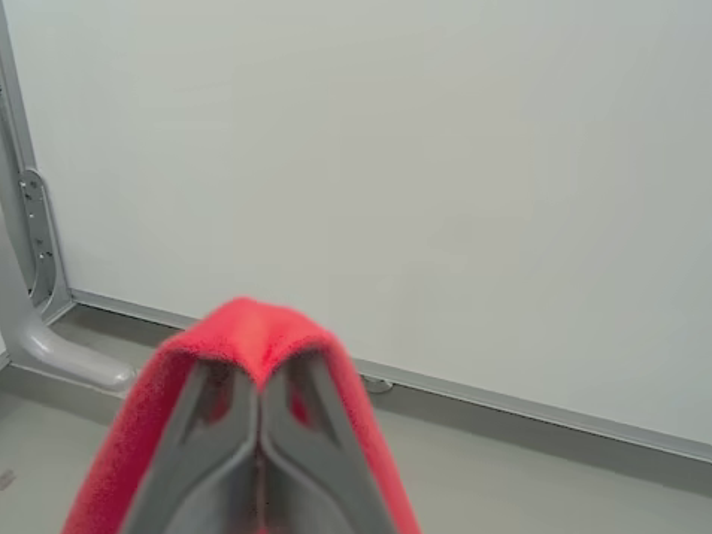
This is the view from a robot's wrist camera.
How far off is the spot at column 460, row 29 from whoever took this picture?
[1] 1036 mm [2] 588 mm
2
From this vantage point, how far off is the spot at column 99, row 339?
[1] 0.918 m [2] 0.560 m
1
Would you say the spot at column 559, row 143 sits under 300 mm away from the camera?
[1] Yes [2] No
2
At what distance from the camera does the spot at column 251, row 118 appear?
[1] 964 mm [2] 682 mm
2
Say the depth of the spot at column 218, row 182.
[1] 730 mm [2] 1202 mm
1
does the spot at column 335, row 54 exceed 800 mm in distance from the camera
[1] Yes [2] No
2
